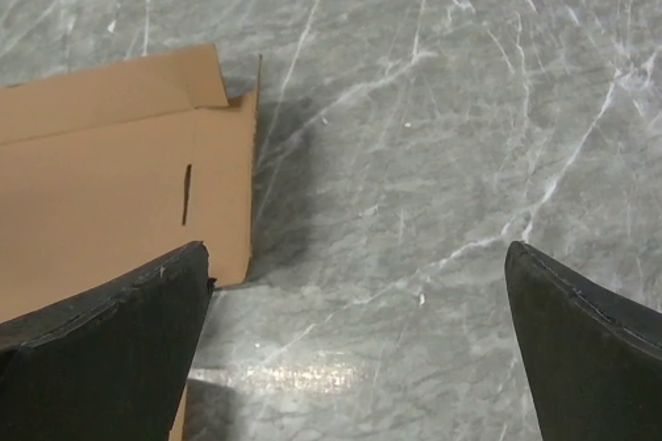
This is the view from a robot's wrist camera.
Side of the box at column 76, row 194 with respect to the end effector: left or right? Left, no doubt.
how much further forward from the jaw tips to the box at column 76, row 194 Still 22.8 centimetres.
